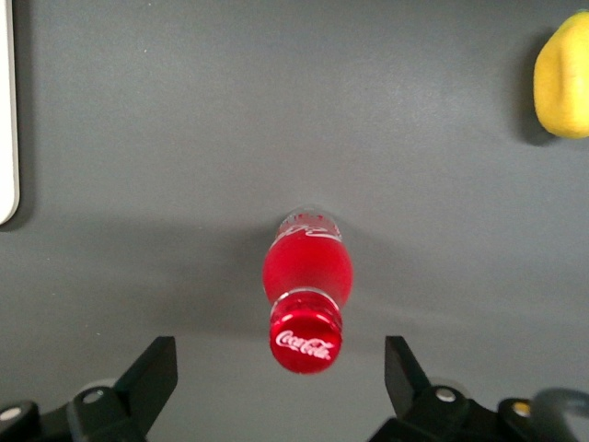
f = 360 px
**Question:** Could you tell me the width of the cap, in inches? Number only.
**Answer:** 1.0

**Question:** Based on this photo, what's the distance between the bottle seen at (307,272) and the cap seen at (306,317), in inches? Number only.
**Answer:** 1.4

